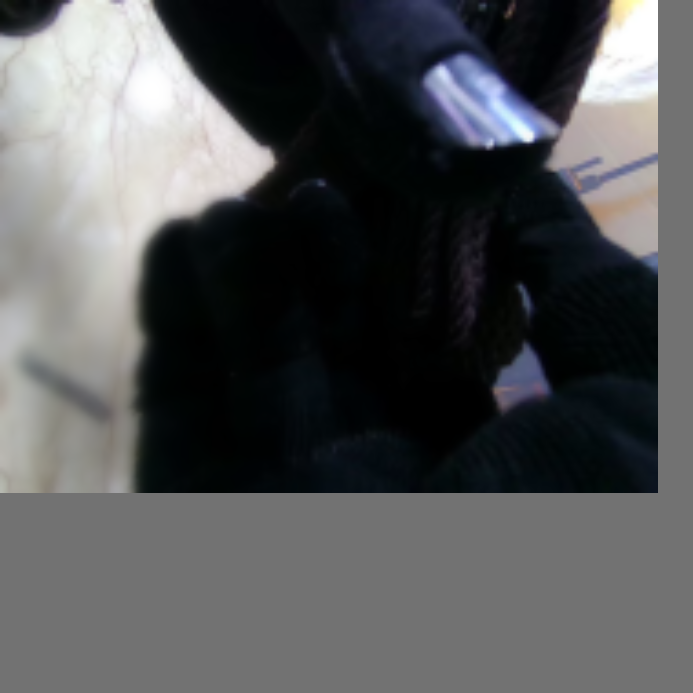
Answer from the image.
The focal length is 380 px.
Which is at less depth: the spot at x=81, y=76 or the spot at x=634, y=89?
the spot at x=81, y=76
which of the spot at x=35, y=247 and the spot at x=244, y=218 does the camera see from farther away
the spot at x=35, y=247
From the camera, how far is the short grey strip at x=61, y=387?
around 7.2 in
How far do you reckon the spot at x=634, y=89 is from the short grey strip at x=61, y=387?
around 25.2 in
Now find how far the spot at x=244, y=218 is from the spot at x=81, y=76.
around 9.9 in
